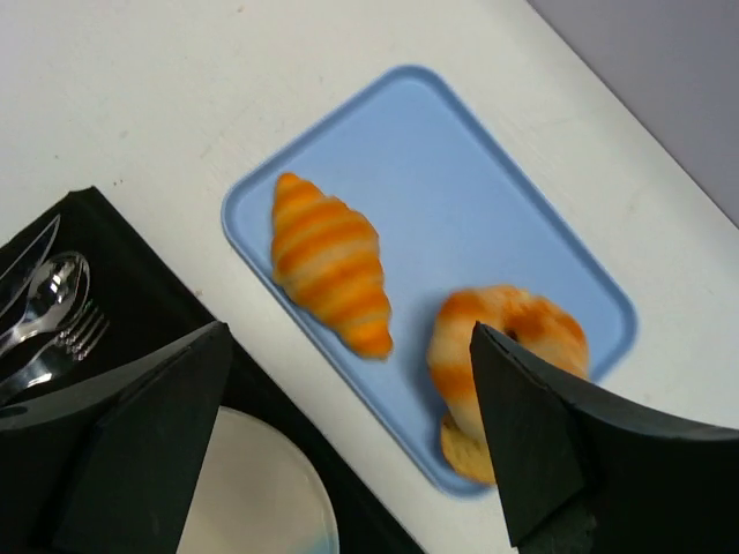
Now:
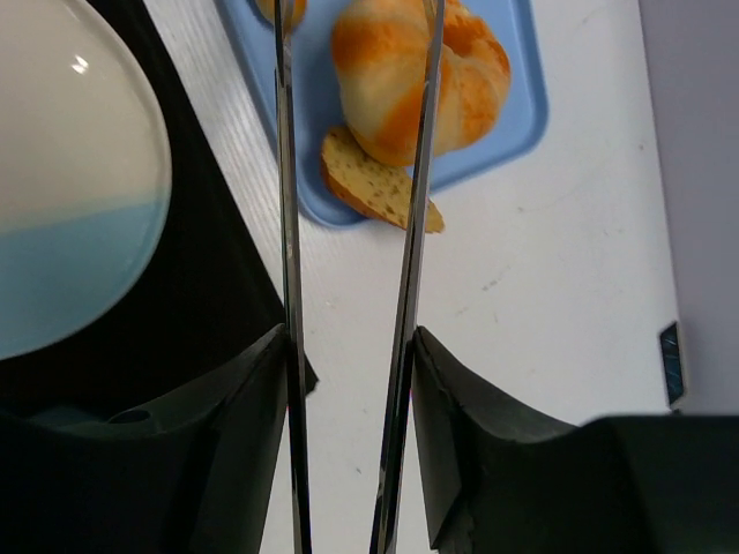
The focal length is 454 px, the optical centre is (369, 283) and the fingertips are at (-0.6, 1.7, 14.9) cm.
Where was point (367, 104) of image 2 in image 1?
[470, 423]
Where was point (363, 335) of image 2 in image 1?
out of view
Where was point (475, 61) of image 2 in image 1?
[550, 346]
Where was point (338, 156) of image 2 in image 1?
[456, 446]
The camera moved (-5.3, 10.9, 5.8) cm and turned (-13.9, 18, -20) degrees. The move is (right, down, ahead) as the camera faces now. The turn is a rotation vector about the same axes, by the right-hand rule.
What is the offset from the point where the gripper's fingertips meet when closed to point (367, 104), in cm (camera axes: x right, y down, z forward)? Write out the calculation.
Same point in image 1: (470, 423)
Lens distortion: small
Corrected for the turn = (470, 423) rotated by (13.9, -18, 20) degrees = (294, 310)
Parallax in y = 310 - 104 = 206 px
Pixels from centre = 310 - 283 = 27 px
Depth = (focal length * move down - pixels from centre * move ahead) / parallax = (454 * 10.9 - 27 * 5.8) / 206 = (4948.6 - 156.6) / 206 = 4792 / 206 = 23.3 cm
Right of the camera = (x - centre x) * depth / focal length = (367 - 369) * 23.3 / 454 = -0.1 cm
Down from the camera = (y - centre y) * depth / focal length = (104 - 283) * 23.3 / 454 = -9.2 cm
From the fingertips = (right, down, depth) - fingertips = (-0.1, -9.2, 23.3) - (-0.6, 1.7, 14.9) = (0.5, -10.9, 8.4) cm
Between the fingers? no
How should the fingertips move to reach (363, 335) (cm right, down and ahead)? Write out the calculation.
Same point in image 1: out of view, so can't triangulate
Estimated depth ≈ 34.6 cm
Right of the camera = (x - centre x) * depth / focal length = (363 - 369) * 34.6 / 454 = -0.5 cm
Down from the camera = (y - centre y) * depth / focal length = (335 - 283) * 34.6 / 454 = 4.0 cm
From the fingertips = (right, down, depth) - fingertips = (-0.5, 4.0, 34.6) - (-0.6, 1.7, 14.9) = (0.1, 2.3, 19.7) cm
Between the fingers? no
